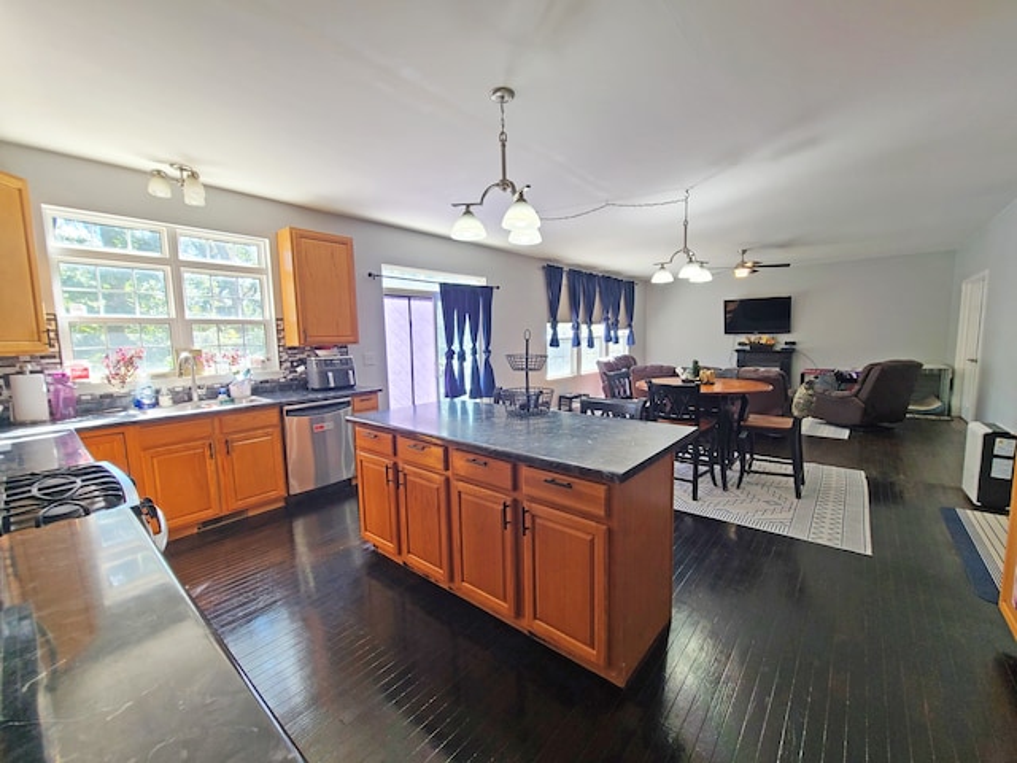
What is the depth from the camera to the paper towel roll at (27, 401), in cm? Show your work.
Edges: (29, 372), (29, 423)
Actual size across the line of sight ≈ 31.2 cm
Apparent size = 423 − 372 = 51 px
Focal length ≈ 440 px
Depth = focal length × actual size ÷ apparent size = 440 × 31.2 ÷ 51 = 269.2 cm
